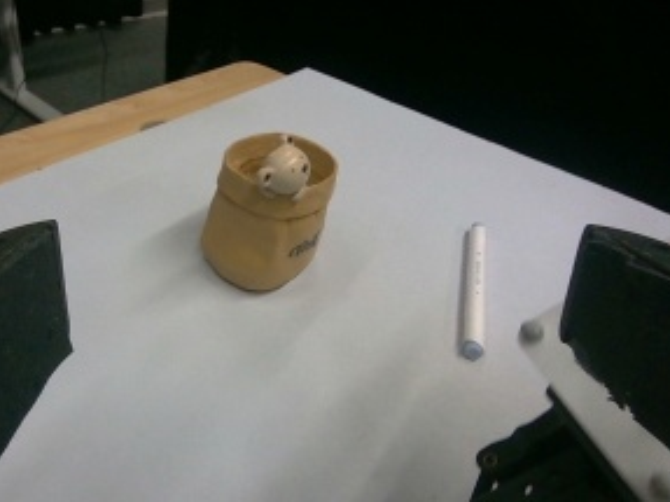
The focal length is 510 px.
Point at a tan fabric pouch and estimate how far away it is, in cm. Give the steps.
Location: (267, 215)
Opposite edges: (213, 198), (322, 225)
Span in pixels = sqrt((322 - 213)^2 + (225 - 198)^2) = 112 px
Actual span ≈ 7.1 cm
Depth = focal length * actual span / span in pixels = 510 * 7.1 / 112 = 32.3 cm
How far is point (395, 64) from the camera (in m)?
1.236
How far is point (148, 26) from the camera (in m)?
2.555
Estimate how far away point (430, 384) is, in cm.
29.4
